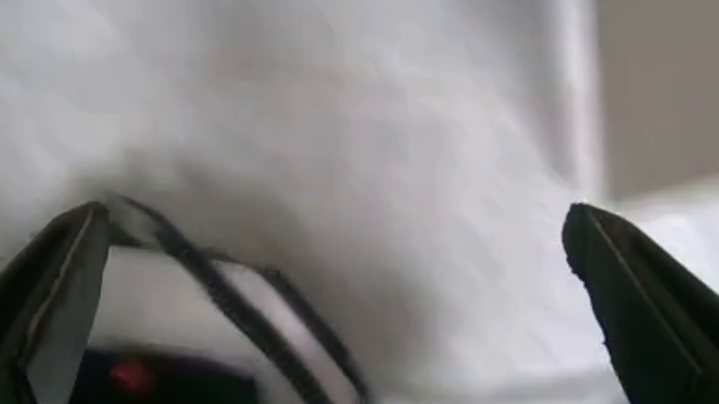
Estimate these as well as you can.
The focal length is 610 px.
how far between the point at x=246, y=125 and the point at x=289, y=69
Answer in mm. 94 mm
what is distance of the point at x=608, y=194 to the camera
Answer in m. 0.760 m
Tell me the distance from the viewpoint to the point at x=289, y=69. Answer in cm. 81.9 cm
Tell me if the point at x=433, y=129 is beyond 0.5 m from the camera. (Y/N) Y
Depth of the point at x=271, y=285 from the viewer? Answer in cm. 57.6 cm
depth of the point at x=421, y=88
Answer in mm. 802 mm
